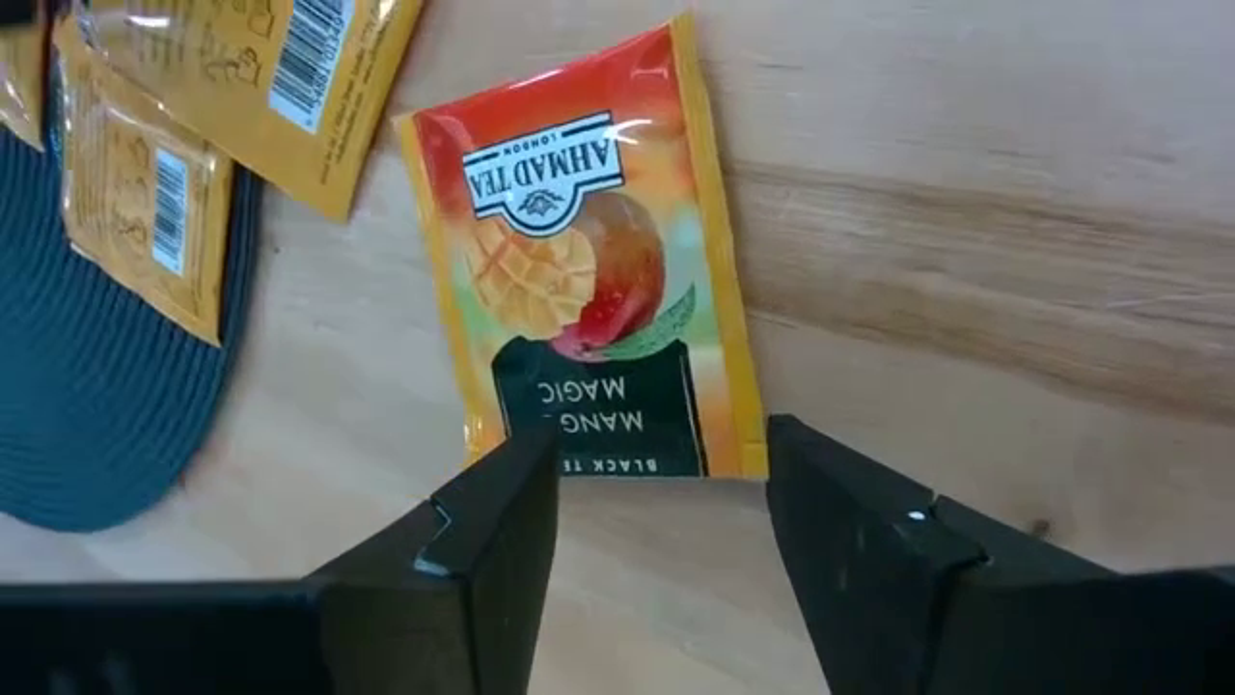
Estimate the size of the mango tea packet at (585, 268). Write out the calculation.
Actual size ~ 7.4 cm
Edge pixels: (543, 74), (632, 476)
Apparent size = sqrt((632 - 543)**2 + (476 - 74)**2) = 412 px
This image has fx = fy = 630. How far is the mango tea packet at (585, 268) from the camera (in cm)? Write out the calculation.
Distance = focal length * actual size / apparent size = 630 * 7.4 / 412 = 11.3 cm
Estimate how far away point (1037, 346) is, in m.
0.088
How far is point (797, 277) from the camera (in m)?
0.101
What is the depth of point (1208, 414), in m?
0.082
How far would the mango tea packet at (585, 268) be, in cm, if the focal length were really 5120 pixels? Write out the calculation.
Distance = focal length * actual size / apparent size = 5120 * 7.4 / 412 = 92.0 cm
